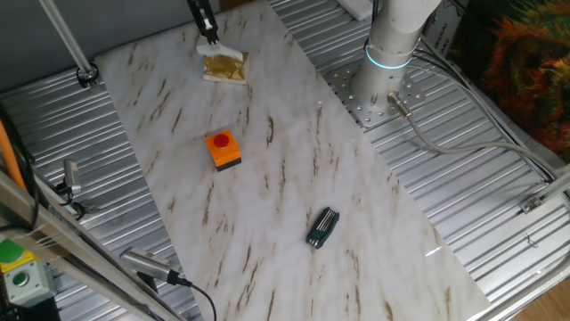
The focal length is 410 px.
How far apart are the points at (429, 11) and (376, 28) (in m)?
0.138
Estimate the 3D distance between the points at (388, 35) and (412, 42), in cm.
7.2
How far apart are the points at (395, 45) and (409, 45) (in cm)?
3.7
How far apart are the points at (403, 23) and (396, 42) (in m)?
0.062
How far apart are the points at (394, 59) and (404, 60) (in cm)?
3.8
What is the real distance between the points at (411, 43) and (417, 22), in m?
0.075
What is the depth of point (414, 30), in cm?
98.6
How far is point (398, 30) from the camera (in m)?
0.979
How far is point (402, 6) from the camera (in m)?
0.909
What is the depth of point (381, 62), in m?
1.083
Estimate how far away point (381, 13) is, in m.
0.987
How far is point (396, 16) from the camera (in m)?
0.938
